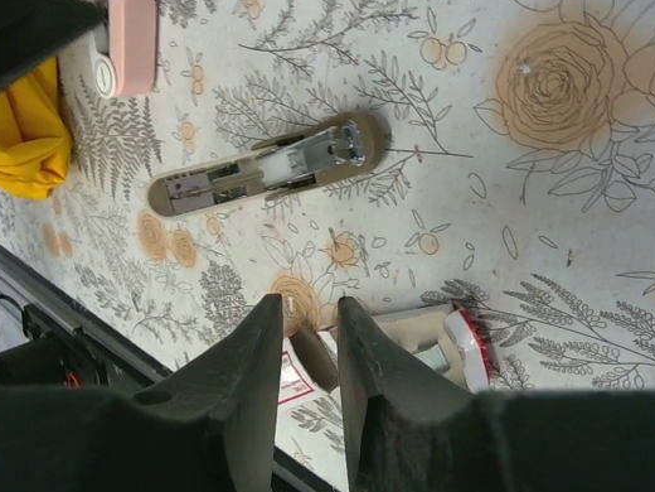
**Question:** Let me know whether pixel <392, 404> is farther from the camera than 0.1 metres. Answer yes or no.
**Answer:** No.

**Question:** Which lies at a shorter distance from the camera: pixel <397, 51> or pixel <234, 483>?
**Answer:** Pixel <234, 483> is the nearer one.

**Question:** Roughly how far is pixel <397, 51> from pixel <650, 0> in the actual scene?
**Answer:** 0.085 metres

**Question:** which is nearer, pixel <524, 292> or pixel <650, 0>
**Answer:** Should be pixel <650, 0>.

